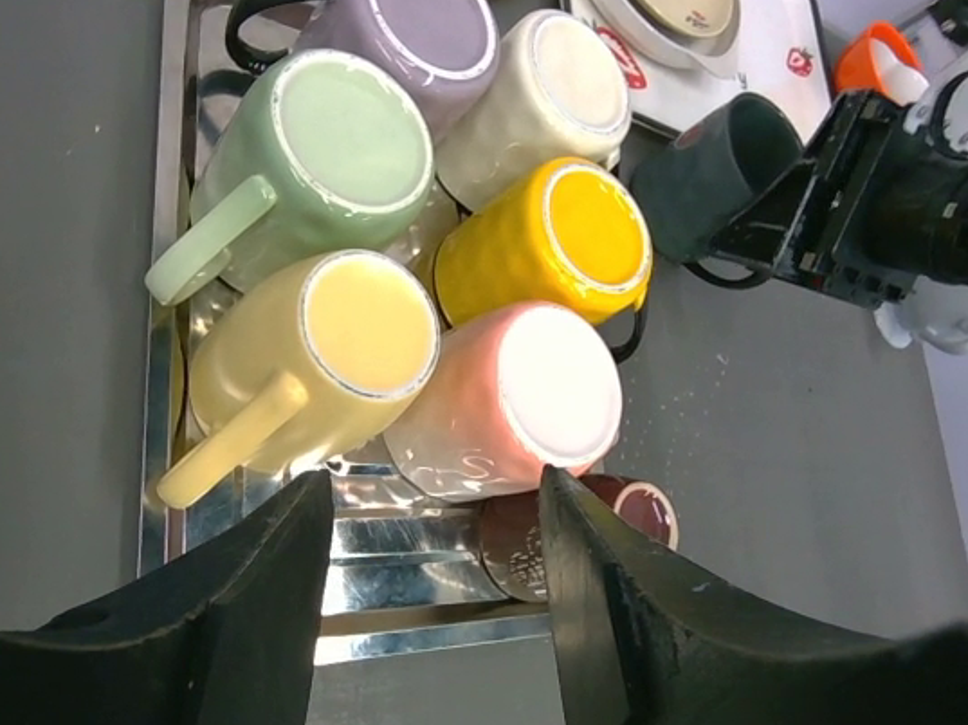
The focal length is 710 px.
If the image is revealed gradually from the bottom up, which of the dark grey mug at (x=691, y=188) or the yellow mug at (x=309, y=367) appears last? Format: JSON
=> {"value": "the dark grey mug"}
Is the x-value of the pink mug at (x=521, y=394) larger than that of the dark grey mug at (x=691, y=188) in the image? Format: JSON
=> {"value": "no"}
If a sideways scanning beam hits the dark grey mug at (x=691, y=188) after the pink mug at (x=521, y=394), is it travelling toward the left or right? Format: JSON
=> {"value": "right"}
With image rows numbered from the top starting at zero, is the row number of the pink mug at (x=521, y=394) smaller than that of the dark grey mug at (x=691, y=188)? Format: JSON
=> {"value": "no"}
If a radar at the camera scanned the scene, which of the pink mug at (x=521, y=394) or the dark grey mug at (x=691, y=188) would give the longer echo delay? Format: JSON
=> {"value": "the dark grey mug"}
